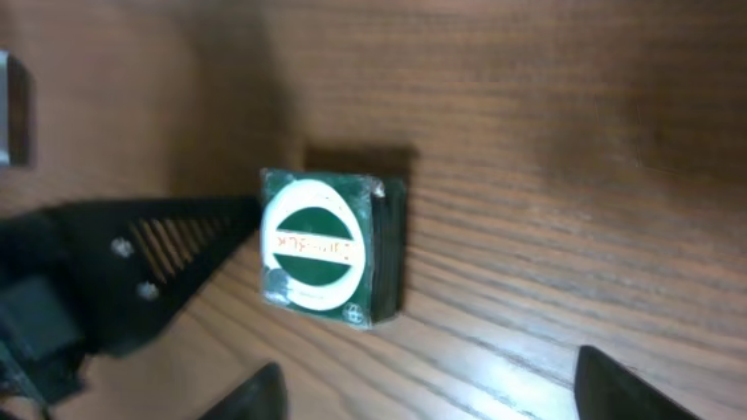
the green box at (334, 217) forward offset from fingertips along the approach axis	8.9 cm
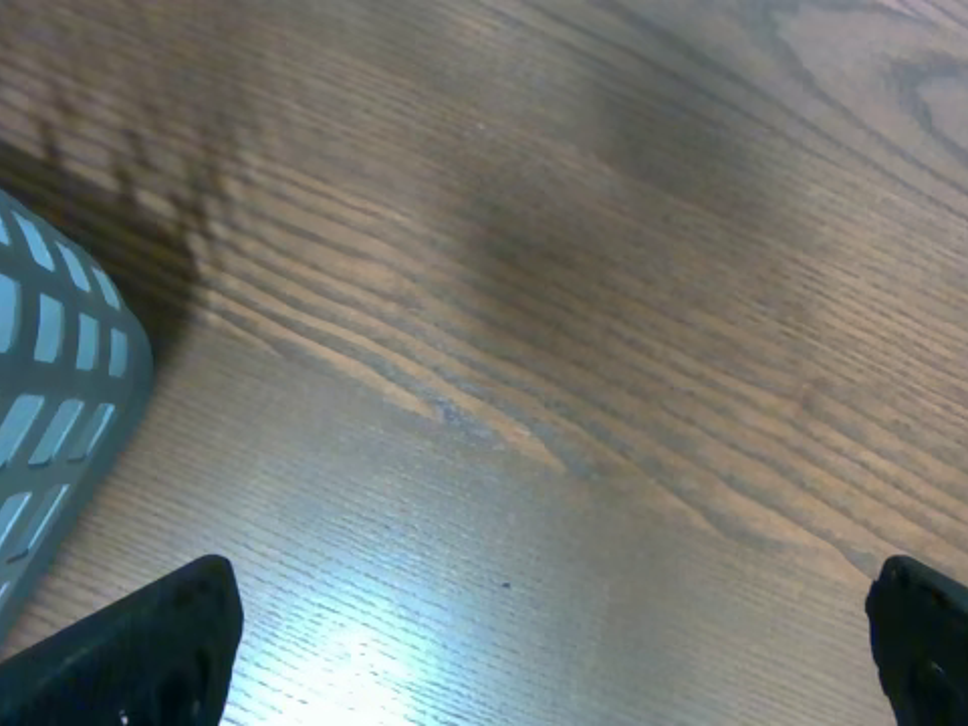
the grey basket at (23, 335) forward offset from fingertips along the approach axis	9.3 cm
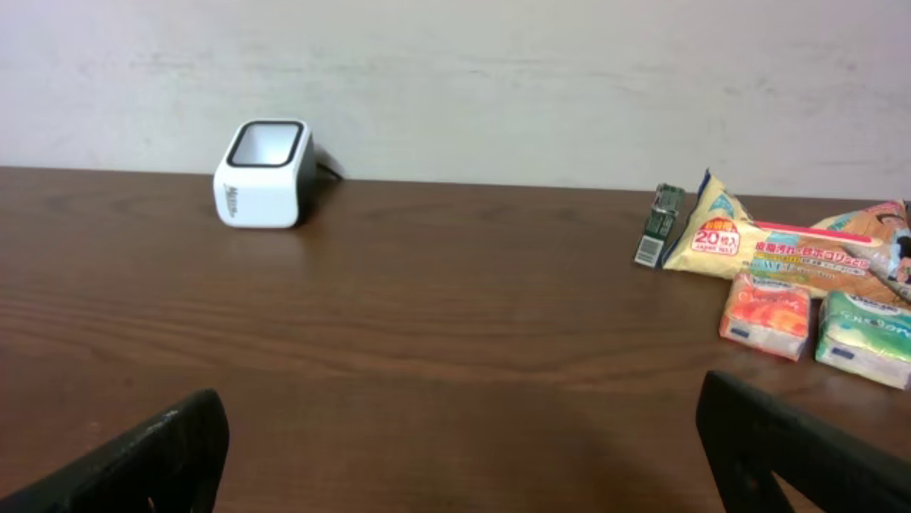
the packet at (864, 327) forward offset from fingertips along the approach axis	21.0 cm
